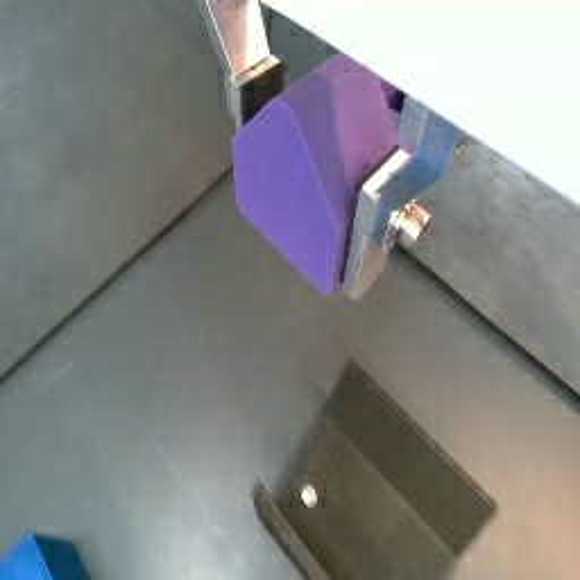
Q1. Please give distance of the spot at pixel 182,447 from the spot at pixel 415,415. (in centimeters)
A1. Around 18.8 cm, point to point.

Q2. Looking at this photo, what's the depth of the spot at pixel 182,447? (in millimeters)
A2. Approximately 276 mm.

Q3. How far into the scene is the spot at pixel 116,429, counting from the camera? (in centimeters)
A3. Close to 28.0 cm.

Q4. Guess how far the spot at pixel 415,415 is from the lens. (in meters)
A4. Maybe 0.290 m.

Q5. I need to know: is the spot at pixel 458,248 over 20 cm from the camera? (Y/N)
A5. Y

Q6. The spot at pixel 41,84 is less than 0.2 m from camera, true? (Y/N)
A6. N

